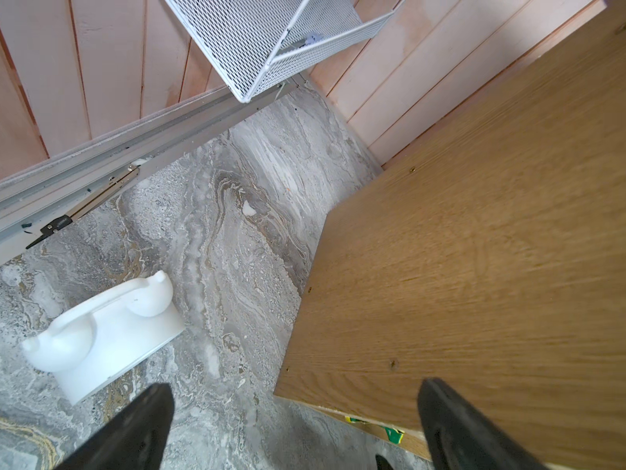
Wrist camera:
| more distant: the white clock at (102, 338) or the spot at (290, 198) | The spot at (290, 198). |
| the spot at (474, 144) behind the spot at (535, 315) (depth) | 9.6 centimeters. |
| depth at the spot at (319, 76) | 55.0 centimeters. |
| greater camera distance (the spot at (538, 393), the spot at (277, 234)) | The spot at (277, 234). |
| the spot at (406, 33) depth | 45.4 centimeters. |
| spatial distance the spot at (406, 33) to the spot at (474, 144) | 32.7 centimeters. |
